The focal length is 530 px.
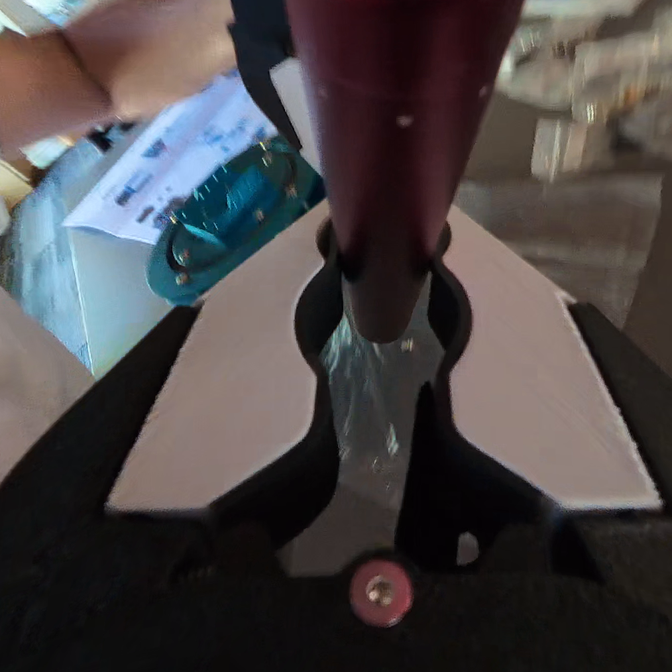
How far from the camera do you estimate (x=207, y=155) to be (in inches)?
22.35

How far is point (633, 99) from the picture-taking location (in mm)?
251

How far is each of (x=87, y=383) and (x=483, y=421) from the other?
39.0 cm

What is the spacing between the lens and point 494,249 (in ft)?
0.341

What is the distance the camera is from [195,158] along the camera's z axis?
0.581 meters

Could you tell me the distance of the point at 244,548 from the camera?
0.064 meters

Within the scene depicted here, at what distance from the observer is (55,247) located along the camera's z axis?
3.325 m

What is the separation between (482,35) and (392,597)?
52 mm

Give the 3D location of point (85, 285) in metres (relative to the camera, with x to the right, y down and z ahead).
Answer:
(-0.248, -0.059, 0.560)

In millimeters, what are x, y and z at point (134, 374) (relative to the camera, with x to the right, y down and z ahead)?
(-30, 4, 86)

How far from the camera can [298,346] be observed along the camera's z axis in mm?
88

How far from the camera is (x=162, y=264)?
0.300 metres

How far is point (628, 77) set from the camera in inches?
10.16

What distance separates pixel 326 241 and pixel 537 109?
0.829 ft

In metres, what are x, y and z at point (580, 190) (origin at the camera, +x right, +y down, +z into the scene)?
(0.122, -0.074, 0.247)
